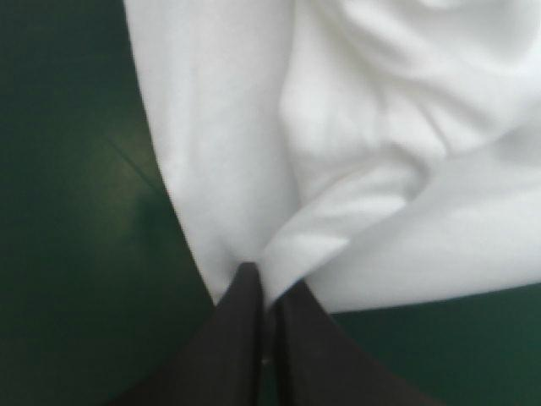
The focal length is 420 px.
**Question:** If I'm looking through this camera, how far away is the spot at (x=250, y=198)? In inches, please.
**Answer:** 4.7 inches.

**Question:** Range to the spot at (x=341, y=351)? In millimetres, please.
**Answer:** 74 millimetres.

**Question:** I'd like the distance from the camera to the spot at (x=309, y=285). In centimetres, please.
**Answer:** 11.5 centimetres.

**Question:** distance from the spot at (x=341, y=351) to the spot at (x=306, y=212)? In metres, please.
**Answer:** 0.045 metres.

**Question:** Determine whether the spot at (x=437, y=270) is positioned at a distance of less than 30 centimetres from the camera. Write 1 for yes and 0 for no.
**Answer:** 1

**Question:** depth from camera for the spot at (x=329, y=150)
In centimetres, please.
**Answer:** 11.5 centimetres.

